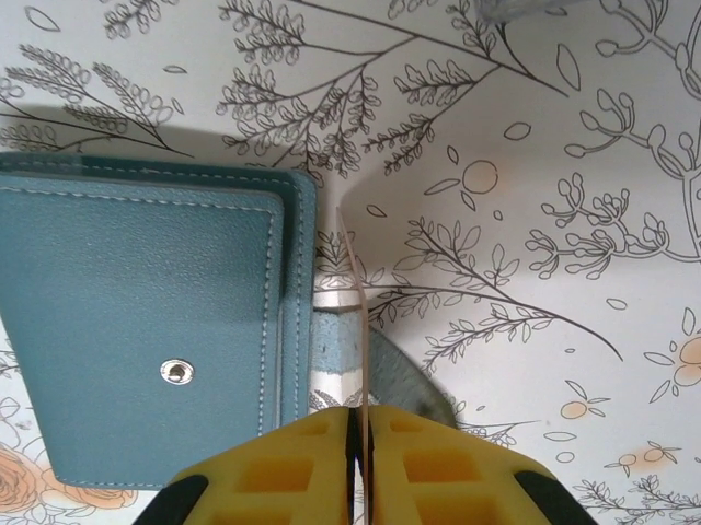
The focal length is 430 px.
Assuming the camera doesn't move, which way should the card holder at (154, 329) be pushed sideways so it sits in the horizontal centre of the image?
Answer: right
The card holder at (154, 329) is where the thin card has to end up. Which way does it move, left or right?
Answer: left
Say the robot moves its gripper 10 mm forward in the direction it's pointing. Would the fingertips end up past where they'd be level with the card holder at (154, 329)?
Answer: no
